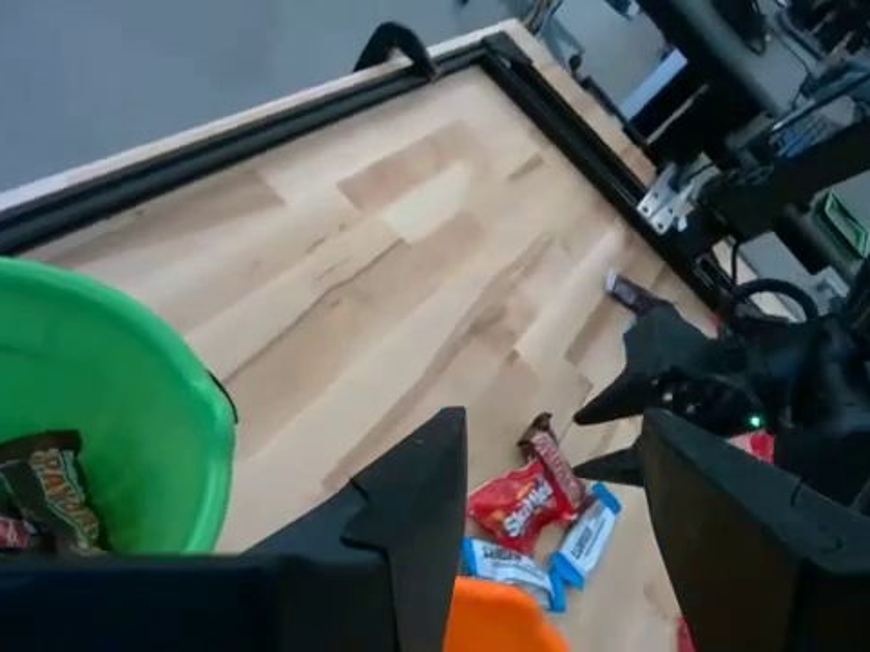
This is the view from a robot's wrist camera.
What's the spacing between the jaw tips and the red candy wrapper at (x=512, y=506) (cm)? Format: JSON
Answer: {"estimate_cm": 35.8}
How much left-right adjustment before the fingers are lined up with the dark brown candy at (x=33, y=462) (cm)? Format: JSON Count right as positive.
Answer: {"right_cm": -24.1}
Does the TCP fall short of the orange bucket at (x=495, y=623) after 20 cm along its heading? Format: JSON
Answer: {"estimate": false}
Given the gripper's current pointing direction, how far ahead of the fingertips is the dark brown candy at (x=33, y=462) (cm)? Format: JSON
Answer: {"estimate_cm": 14.8}
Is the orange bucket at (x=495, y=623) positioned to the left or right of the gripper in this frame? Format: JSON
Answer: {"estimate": "left"}
